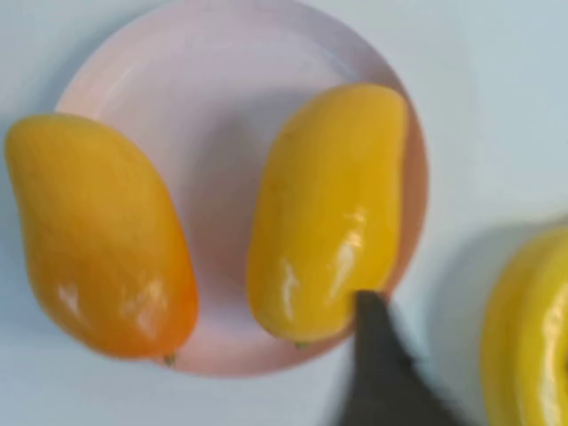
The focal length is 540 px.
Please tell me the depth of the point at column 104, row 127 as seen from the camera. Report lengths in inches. 9.6 inches.
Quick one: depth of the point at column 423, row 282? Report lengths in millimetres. 271 millimetres.
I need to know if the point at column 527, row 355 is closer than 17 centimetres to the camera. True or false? False.
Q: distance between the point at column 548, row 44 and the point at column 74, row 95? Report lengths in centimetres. 23.9 centimetres.
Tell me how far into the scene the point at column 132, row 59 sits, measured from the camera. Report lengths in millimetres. 275 millimetres.
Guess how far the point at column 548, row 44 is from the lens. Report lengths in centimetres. 27.0 centimetres.
